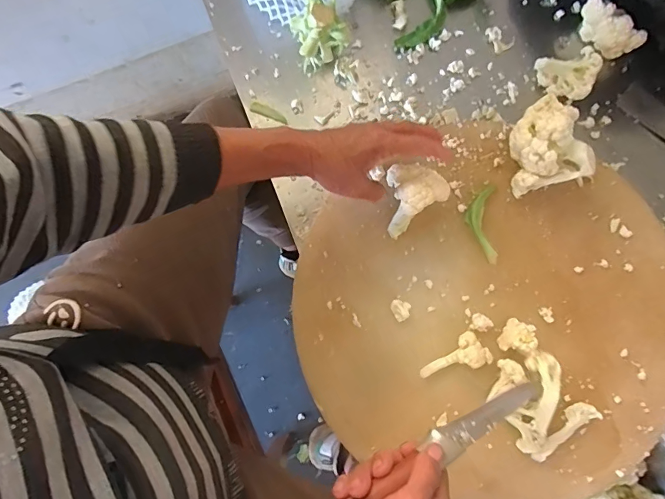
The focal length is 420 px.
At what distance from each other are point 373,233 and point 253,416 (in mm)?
605

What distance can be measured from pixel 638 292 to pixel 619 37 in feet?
1.01

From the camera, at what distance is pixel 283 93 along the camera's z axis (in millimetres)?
556

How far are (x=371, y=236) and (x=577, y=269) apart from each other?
23.0 cm

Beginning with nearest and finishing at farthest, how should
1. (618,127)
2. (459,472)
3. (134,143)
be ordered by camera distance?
(134,143) < (459,472) < (618,127)

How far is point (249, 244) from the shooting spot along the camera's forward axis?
3.128 feet

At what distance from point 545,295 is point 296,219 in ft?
0.97

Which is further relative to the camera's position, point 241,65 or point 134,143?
point 241,65

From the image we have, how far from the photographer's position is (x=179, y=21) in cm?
75.6

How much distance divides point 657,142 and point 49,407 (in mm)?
667

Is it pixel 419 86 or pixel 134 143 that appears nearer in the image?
pixel 134 143

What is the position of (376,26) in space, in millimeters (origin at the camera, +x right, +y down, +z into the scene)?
(59, -299, 563)

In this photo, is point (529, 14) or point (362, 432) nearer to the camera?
point (362, 432)

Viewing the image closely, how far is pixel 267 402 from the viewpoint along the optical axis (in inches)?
35.58

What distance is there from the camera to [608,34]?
51.6cm

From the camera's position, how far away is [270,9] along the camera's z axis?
0.56 metres

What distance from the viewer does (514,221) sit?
1.564ft

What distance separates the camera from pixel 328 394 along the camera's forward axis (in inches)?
17.66

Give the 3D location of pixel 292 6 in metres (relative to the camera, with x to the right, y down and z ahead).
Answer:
(-0.053, -0.322, 0.556)

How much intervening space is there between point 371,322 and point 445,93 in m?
0.31

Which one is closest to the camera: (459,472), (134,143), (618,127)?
(134,143)

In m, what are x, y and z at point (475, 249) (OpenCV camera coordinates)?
(0.161, 0.000, 0.474)

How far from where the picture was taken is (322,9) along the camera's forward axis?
0.52m
